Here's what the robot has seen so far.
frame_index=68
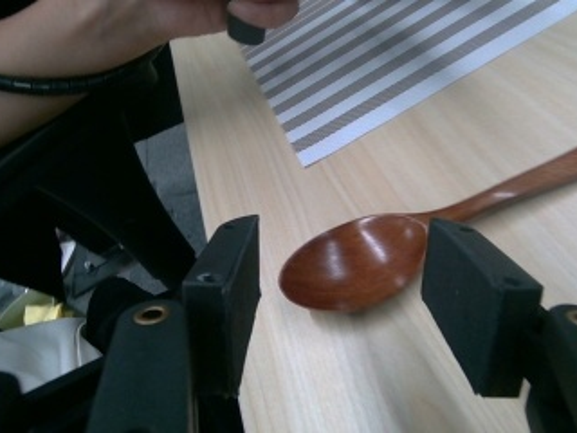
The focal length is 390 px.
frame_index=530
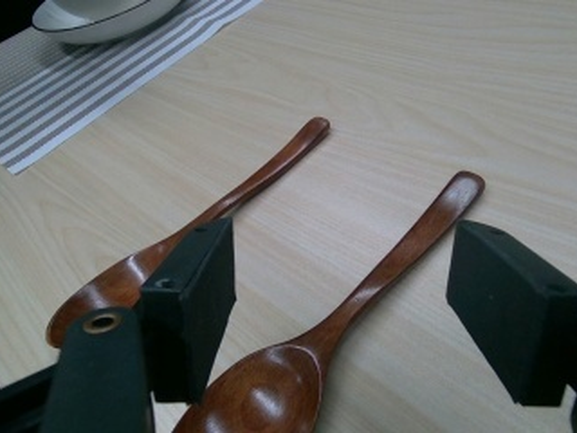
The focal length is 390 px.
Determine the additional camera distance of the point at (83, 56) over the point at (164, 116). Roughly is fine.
118 mm

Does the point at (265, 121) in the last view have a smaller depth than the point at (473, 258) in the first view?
no

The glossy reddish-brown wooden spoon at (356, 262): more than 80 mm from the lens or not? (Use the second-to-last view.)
yes

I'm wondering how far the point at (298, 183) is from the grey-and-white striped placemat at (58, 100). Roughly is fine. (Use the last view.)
276 mm

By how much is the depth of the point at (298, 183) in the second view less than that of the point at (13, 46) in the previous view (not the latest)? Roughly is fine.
37 mm

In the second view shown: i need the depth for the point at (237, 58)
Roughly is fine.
337 mm

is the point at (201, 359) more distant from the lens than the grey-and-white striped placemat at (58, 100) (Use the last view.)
no

